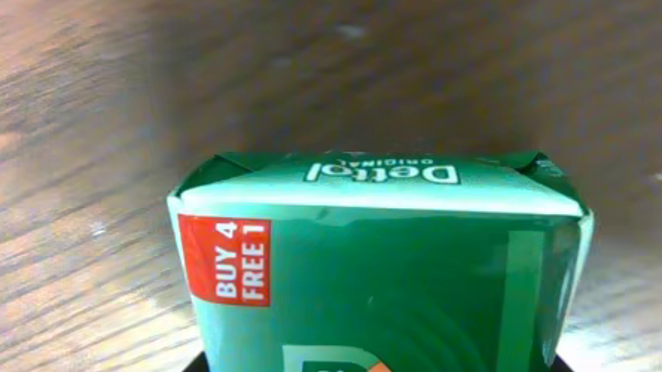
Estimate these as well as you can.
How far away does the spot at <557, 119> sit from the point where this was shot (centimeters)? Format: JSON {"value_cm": 7.6}
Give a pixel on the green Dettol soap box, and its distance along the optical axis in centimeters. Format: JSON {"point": [387, 311], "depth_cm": 6.1}
